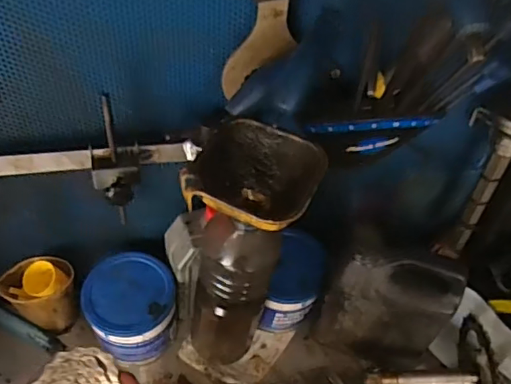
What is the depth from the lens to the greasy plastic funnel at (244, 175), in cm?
42.7
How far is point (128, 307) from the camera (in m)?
0.57
